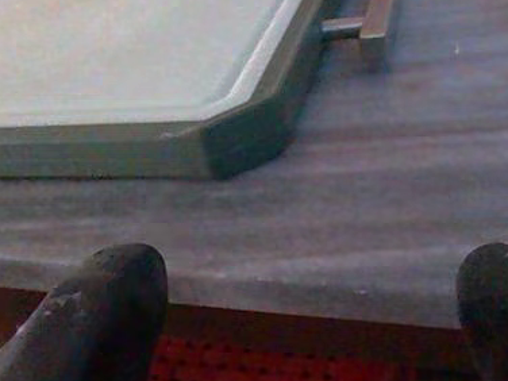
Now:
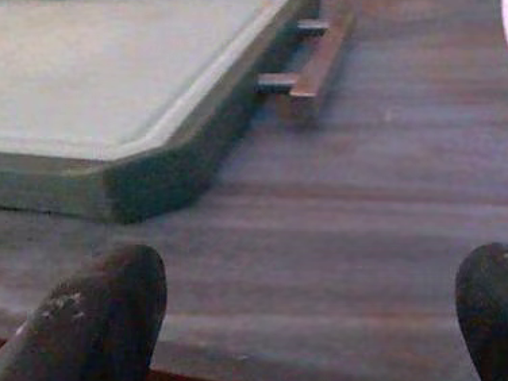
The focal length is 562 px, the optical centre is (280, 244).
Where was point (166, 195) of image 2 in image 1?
[257, 148]
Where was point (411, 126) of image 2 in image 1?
[484, 56]
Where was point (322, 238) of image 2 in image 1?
[417, 174]
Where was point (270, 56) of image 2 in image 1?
[329, 0]
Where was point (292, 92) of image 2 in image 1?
[362, 35]
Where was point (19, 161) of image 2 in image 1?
[114, 130]
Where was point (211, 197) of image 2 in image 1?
[300, 147]
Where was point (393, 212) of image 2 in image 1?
[484, 143]
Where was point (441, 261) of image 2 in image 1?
out of view
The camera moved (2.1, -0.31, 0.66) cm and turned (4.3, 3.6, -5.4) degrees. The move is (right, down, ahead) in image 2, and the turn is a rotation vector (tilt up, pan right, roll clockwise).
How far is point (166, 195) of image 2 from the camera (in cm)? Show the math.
In image 1: (257, 148)
Lens distortion: small
Without the rotation = (257, 148) rotated by (-4.3, -3.6, 5.4) degrees = (229, 187)
Parallax in x = 229 − 166 = 63 px
Pixels from centre = 229 − 280 = -51 px
Depth = (focal length × move right − pixels from centre × move ahead) ÷ parallax = (562 × 2.1 − (-51) × 0.66) ÷ 63 = (1180.2 − (-33.66)) ÷ 63 = 1213.86 ÷ 63 = 19.3 cm
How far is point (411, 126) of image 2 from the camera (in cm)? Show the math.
In image 1: (484, 56)
Lens distortion: small
Without the rotation = (484, 56) rotated by (-4.3, -3.6, 5.4) degrees = (455, 123)
Parallax in x = 455 − 411 = 44 px
Pixels from centre = 455 − 280 = 175 px
Depth = (focal length × move right − pixels from centre × move ahead) ÷ parallax = (562 × 2.1 − 175 × 0.66) ÷ 44 = (1180.2 − 115.5) ÷ 44 = 1064.7 ÷ 44 = 24.2 cm
